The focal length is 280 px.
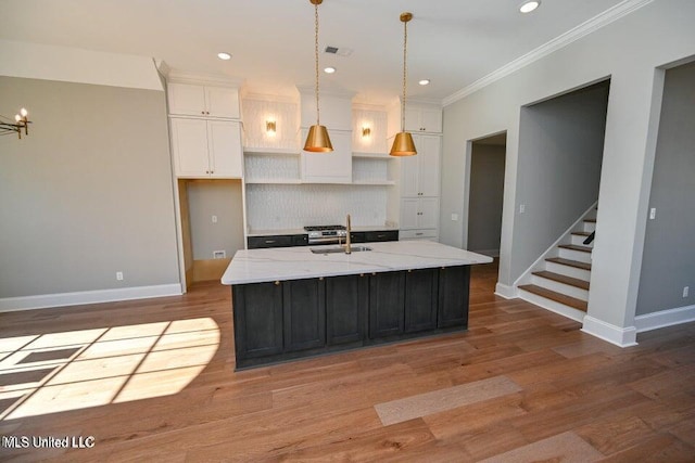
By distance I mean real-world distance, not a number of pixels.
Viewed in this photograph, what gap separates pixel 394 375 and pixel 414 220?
311 centimetres

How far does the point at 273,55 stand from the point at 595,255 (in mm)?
4057

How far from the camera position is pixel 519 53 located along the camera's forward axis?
327 cm

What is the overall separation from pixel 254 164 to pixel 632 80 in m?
4.47

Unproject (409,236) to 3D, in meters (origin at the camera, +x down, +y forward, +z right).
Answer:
(0.09, 4.91, 1.08)

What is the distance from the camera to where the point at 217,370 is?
89.8 inches

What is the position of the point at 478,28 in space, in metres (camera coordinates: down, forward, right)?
(-1.98, 2.77, 1.28)

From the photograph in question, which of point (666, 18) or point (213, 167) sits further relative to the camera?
point (213, 167)

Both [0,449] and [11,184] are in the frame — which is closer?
[0,449]

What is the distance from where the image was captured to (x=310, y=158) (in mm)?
4406

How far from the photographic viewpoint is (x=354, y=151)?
4855 millimetres

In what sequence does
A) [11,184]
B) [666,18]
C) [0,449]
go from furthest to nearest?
1. [11,184]
2. [666,18]
3. [0,449]

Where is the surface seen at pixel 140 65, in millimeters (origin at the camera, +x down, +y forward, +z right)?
(-2021, 3451, -2516)

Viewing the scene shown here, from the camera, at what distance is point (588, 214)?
4.17 m

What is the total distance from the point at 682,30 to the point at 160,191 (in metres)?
5.35

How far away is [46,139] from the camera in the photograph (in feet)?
11.0

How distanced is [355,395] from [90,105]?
438 centimetres

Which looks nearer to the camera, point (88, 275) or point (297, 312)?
point (297, 312)

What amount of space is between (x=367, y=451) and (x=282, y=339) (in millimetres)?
1065

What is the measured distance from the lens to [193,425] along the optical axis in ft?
5.64

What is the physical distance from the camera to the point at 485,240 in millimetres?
6301

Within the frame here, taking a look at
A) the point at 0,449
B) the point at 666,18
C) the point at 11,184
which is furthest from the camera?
the point at 11,184

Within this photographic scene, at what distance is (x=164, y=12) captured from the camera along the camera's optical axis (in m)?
2.53
